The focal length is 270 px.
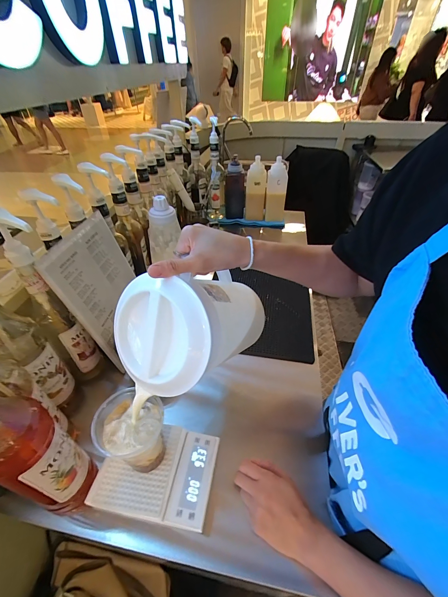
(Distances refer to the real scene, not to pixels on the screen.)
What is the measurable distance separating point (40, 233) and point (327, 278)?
47.1 centimetres

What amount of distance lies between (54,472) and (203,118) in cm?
193.2

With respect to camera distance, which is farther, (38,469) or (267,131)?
(267,131)

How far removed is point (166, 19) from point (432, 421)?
4.693ft

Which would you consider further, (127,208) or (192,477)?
(127,208)

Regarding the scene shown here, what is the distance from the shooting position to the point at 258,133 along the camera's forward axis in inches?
76.31

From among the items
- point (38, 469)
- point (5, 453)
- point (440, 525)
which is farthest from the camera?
point (38, 469)

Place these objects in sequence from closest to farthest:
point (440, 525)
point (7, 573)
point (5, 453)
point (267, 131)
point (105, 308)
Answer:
1. point (440, 525)
2. point (5, 453)
3. point (105, 308)
4. point (7, 573)
5. point (267, 131)

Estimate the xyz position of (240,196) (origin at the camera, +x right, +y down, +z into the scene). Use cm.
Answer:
(6.7, -41.6, 110.3)

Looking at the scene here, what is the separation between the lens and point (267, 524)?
0.368 m

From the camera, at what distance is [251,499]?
0.395m

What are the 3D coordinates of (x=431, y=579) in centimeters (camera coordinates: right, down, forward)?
(14.5, 19.6, 18.8)

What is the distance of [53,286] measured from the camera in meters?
0.447

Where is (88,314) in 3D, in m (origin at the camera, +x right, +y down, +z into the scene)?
(-0.259, 0.031, 0.514)

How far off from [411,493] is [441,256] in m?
0.183

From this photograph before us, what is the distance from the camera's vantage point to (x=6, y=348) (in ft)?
1.326

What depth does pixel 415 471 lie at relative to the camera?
20.4 cm

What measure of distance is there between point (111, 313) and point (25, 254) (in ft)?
0.664

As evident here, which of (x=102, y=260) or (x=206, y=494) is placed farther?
(x=102, y=260)

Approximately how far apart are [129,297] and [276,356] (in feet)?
1.304

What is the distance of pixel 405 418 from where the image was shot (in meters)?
0.206

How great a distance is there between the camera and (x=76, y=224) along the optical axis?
1.698ft

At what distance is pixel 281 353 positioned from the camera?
0.633 metres
